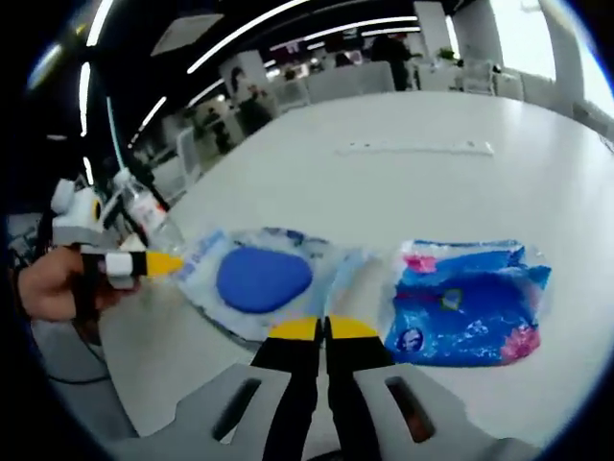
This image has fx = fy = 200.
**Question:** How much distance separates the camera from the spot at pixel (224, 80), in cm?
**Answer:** 298.0 centimetres

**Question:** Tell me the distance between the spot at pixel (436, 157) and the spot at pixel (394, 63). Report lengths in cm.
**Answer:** 235.1 centimetres

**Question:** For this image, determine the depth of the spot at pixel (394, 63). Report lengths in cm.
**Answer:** 164.5 centimetres

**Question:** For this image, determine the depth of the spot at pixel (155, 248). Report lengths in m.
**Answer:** 0.276 metres

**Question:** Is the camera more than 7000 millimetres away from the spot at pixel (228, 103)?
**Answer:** No

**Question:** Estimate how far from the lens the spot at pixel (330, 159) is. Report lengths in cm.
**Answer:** 34.6 centimetres

